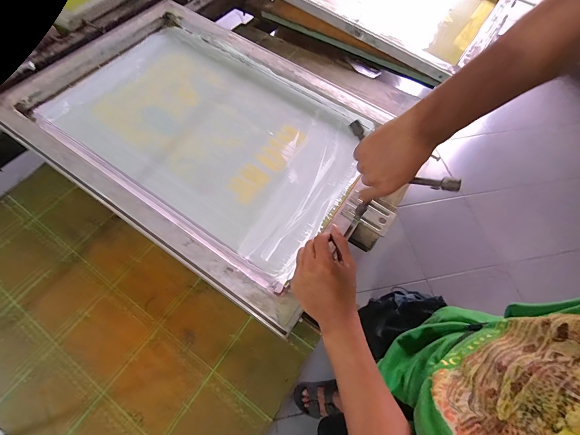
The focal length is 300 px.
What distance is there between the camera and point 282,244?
50.4cm

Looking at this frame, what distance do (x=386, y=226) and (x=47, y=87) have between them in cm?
74.1

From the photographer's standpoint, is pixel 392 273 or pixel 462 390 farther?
pixel 392 273

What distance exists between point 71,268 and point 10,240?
14.0 centimetres

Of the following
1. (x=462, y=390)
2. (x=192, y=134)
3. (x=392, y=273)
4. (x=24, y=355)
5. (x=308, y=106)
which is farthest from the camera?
(x=392, y=273)

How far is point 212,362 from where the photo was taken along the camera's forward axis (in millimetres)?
422

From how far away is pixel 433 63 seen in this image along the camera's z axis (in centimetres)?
72.9

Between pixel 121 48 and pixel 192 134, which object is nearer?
pixel 192 134

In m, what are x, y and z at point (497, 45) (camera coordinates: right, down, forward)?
(0.199, -0.165, 0.287)

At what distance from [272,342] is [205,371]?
9.9 cm

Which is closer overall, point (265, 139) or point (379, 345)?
point (265, 139)

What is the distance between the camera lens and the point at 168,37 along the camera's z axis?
0.738m

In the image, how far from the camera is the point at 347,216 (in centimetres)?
51.0

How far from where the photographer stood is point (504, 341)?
328 millimetres

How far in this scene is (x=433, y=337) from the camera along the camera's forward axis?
0.499 metres

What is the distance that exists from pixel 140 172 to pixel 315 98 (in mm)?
400

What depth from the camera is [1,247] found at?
503mm

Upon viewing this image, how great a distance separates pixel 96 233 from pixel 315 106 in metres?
0.502

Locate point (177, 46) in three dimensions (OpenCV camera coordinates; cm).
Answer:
(-28.0, -42.7, 72.4)

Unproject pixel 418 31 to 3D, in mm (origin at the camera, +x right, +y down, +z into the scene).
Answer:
(461, -667, 1061)

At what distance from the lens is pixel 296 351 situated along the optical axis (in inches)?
16.99

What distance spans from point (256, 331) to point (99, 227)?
0.328 meters

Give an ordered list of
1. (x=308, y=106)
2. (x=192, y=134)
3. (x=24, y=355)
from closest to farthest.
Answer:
(x=24, y=355), (x=192, y=134), (x=308, y=106)
